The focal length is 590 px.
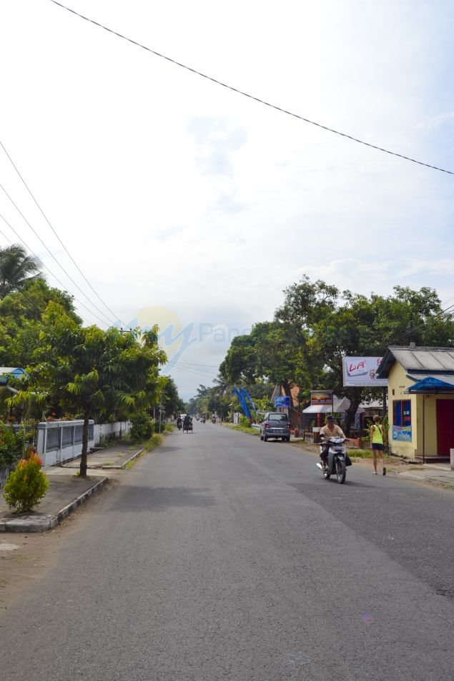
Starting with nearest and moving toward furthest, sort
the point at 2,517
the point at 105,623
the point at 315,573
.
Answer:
the point at 105,623 → the point at 315,573 → the point at 2,517

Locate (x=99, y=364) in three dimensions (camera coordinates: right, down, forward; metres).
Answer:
(-3.37, 0.63, 15.59)

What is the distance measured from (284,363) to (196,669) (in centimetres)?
4186

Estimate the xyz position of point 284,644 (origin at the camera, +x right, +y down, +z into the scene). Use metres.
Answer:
(0.42, 2.26, 4.37)

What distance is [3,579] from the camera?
20.7 feet

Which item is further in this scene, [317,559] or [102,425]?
[102,425]

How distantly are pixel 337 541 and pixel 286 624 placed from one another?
3.34 m

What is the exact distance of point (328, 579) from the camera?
20.3 feet

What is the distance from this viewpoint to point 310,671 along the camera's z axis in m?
3.94

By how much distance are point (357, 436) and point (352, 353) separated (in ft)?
19.6

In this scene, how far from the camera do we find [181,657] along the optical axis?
4.16 meters

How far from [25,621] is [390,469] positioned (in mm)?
17015

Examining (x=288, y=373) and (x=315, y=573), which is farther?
(x=288, y=373)

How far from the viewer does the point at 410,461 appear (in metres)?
22.8

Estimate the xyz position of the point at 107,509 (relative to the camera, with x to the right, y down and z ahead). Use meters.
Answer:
(-2.27, 3.21, 11.17)

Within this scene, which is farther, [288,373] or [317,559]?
[288,373]

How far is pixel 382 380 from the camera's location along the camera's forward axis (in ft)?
107

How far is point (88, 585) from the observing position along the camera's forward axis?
6.01 m

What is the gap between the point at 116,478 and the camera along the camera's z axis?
16.8m

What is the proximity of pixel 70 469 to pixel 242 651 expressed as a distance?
14490 mm

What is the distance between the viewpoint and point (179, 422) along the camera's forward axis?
6606cm

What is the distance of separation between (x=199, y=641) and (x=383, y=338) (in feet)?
113

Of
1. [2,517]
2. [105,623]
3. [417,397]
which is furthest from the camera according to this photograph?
[417,397]
